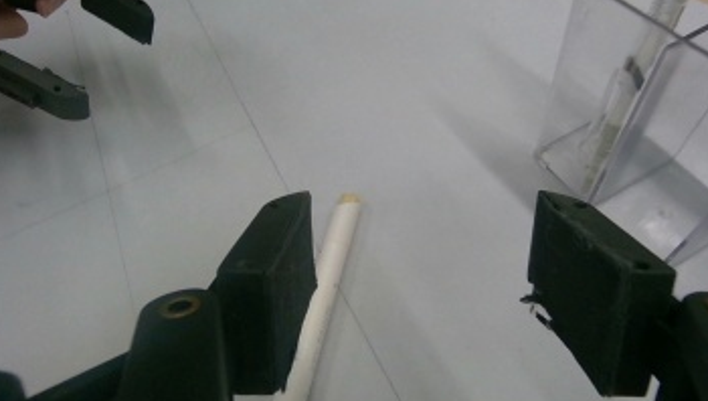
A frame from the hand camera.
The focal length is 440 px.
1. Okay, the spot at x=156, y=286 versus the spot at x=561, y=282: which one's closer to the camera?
the spot at x=561, y=282
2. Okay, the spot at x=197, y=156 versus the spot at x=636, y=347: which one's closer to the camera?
the spot at x=636, y=347
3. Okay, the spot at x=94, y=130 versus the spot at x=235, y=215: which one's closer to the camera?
the spot at x=235, y=215
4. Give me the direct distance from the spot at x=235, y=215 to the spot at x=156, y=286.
around 5 centimetres
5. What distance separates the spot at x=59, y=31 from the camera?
around 37 centimetres
